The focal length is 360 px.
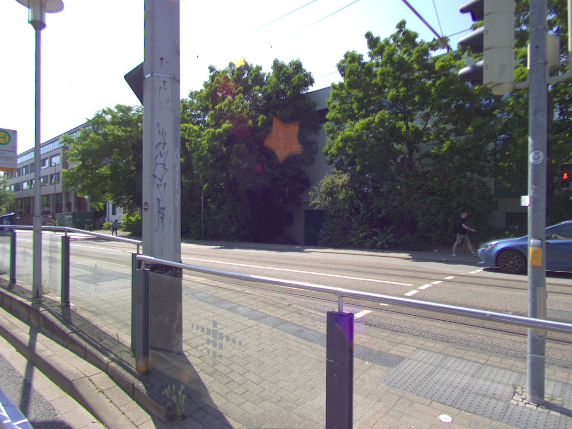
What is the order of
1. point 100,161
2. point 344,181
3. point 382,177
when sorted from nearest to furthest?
point 344,181 < point 382,177 < point 100,161

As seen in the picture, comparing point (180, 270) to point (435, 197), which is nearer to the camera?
point (180, 270)

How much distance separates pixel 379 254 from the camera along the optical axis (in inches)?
604

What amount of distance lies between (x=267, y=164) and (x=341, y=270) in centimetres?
1484

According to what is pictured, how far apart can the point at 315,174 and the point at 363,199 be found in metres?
9.08

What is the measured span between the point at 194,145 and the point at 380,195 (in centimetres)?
1219

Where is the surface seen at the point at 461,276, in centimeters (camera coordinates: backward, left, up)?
(-821, -397, -136)

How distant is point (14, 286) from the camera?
618cm

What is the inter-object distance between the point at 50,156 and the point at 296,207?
6355cm

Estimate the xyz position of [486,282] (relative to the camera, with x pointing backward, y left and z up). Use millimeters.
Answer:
(-7367, -4058, -1346)

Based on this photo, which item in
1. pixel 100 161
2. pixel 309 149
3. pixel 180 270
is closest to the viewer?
pixel 180 270

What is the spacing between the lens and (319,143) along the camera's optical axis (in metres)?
26.8

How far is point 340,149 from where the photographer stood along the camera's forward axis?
19230mm

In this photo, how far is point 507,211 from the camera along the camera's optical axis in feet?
63.0

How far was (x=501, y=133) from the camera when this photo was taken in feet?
48.1

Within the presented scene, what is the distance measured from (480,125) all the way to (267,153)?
41.4 ft

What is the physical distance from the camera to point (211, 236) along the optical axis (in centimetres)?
2518

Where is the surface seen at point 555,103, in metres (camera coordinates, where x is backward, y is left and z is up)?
(-2.64, -1.94, 0.78)

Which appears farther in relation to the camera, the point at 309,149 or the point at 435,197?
the point at 309,149

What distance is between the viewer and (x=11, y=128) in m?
9.53

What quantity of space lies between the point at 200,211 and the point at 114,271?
730 inches

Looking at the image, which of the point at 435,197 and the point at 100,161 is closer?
the point at 435,197

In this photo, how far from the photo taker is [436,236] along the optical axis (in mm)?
15623
